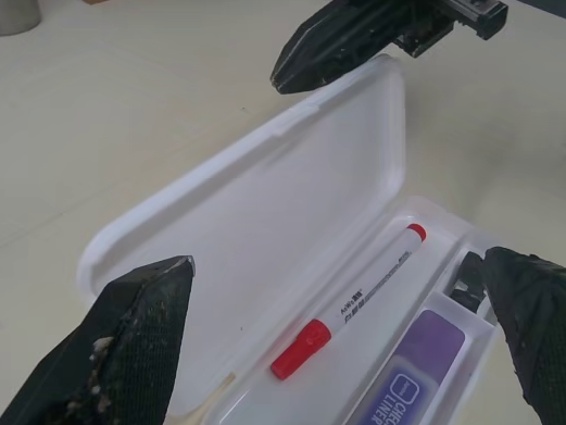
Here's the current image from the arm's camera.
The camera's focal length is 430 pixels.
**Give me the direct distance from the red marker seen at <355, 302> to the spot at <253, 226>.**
Approx. 7.8 centimeters

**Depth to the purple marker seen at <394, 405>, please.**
Approx. 18.1 centimeters

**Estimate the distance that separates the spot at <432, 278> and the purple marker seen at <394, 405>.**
Approx. 9.5 centimeters

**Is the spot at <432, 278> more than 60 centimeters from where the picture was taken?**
No

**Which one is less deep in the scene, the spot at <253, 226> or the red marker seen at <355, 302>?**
The spot at <253, 226>

